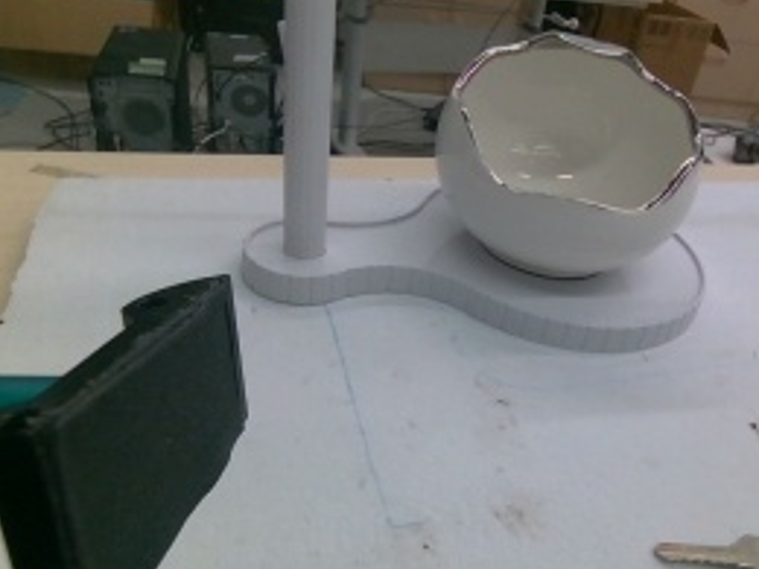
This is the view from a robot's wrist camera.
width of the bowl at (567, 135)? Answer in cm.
13 cm.
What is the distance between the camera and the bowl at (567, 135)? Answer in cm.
37 cm.
